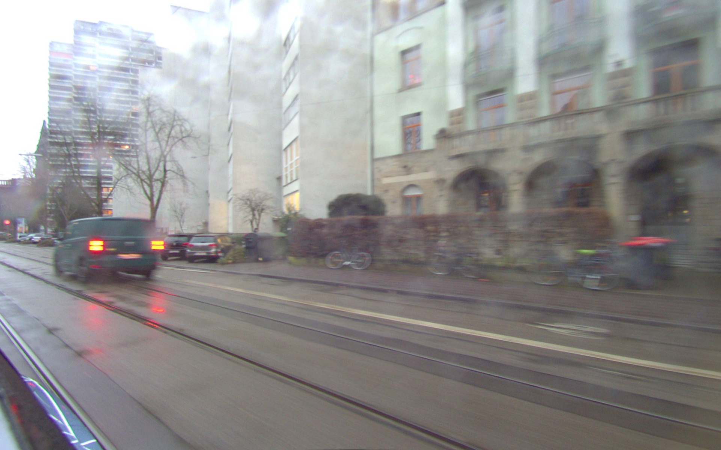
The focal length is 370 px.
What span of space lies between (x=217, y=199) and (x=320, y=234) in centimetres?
2346

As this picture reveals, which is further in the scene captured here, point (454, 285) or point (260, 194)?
point (260, 194)

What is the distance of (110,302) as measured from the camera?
8.13m

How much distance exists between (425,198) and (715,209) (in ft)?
34.6

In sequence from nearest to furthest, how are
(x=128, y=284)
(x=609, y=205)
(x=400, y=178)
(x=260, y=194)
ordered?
(x=128, y=284) → (x=609, y=205) → (x=400, y=178) → (x=260, y=194)

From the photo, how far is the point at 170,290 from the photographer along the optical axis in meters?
10.0

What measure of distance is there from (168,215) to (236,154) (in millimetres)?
25113

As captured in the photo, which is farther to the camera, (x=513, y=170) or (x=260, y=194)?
(x=260, y=194)

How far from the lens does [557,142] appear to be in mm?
12912

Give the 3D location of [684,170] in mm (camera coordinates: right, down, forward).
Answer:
(11633, -1817, 13222)

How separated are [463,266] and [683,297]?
15.7ft

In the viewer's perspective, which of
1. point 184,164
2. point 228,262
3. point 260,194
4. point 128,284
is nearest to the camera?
point 128,284

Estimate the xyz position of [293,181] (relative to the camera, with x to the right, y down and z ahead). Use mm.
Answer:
(-4534, -3027, 27474)

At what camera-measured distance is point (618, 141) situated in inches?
466

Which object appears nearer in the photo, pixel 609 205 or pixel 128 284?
pixel 128 284

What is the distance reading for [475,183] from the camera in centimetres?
1652

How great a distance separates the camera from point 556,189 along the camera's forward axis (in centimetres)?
1461

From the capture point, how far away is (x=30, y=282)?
11.6 m

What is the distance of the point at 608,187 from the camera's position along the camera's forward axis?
1205 centimetres

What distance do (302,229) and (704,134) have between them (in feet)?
44.9

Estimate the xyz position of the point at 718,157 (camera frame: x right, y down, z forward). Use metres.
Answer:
(11.13, -1.98, 11.47)

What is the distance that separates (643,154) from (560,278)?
18.4 feet

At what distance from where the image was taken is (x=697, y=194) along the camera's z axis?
42.7 feet
